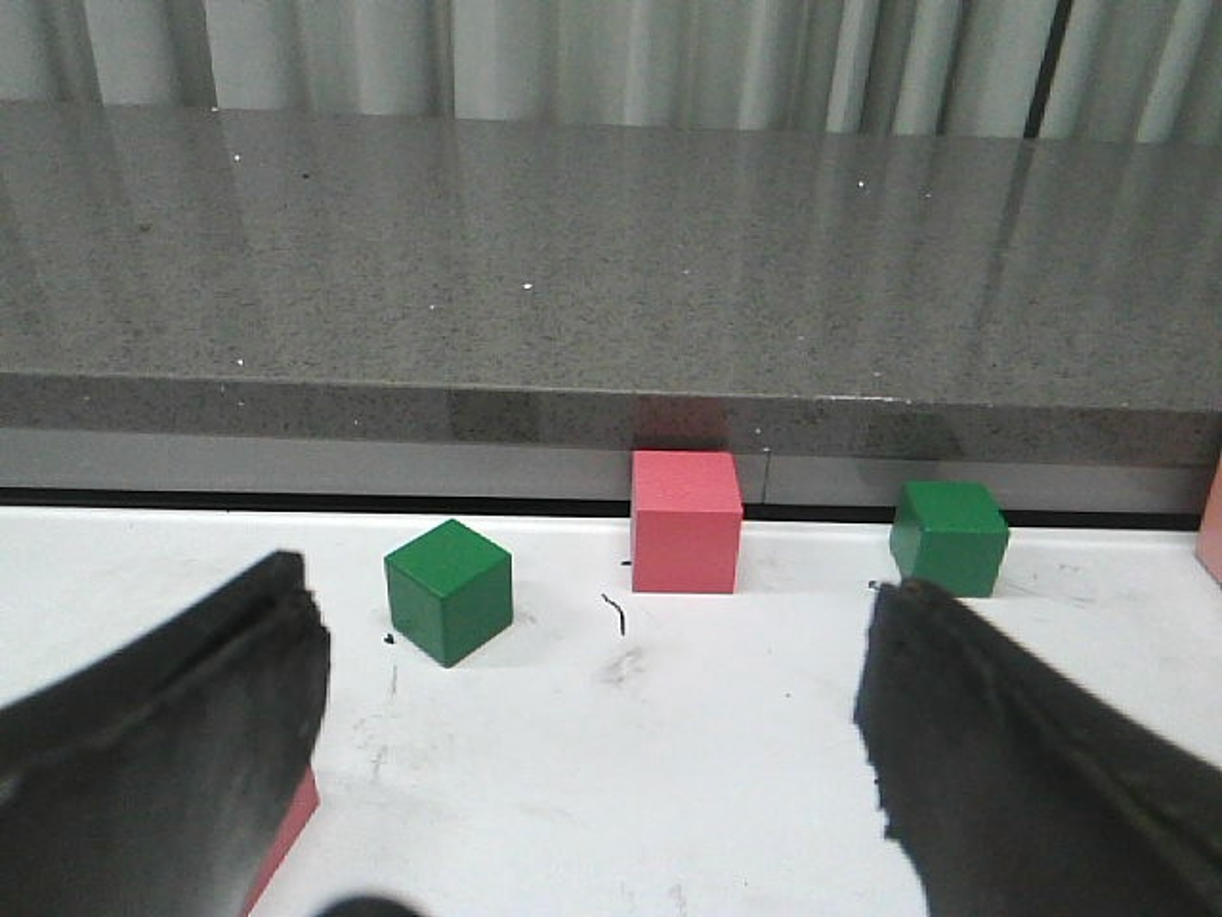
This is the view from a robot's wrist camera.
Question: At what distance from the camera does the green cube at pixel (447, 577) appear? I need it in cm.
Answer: about 47.3 cm

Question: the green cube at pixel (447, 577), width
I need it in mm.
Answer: about 71 mm

